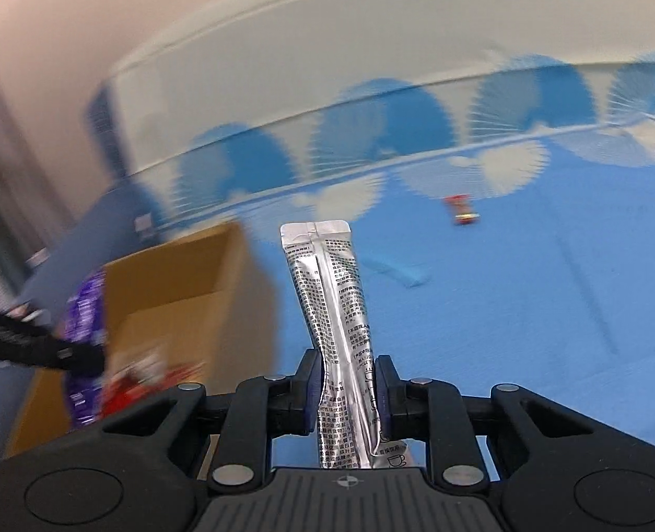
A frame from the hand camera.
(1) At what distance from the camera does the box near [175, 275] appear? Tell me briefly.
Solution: The box near [175, 275] is at a depth of 21.6 inches.
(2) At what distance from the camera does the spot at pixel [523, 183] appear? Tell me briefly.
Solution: The spot at pixel [523, 183] is at a depth of 21.2 inches.
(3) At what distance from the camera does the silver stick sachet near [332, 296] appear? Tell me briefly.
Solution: The silver stick sachet near [332, 296] is at a depth of 6.6 inches.
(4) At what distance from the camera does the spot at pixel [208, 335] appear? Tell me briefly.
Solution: The spot at pixel [208, 335] is at a depth of 13.3 inches.
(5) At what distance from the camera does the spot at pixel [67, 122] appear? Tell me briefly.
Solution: The spot at pixel [67, 122] is at a depth of 34.3 inches.
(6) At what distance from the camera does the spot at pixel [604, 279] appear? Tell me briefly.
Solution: The spot at pixel [604, 279] is at a depth of 14.2 inches.
